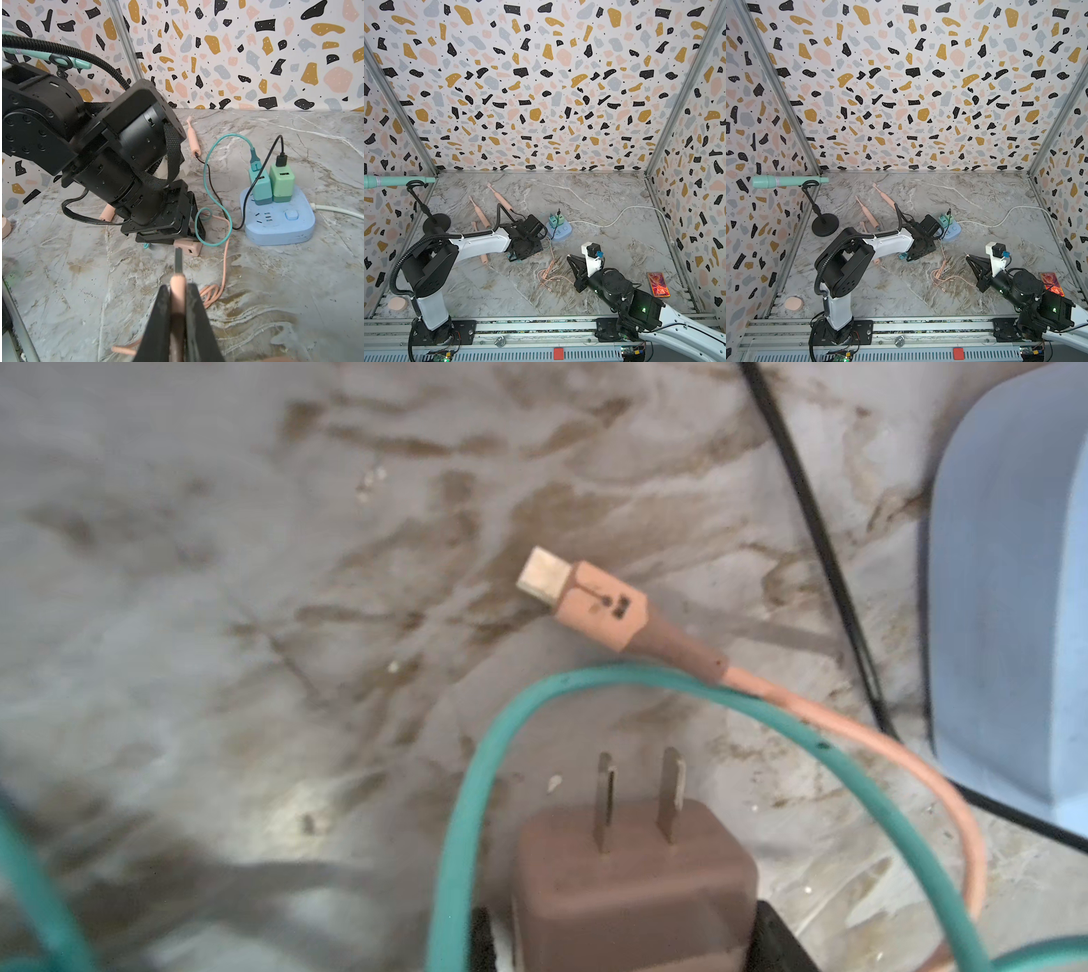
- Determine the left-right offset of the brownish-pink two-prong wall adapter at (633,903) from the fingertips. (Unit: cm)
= 0.4 right
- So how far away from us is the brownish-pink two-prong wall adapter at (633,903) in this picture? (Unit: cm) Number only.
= 7.7
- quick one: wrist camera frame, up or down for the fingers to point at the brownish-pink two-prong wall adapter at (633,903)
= up
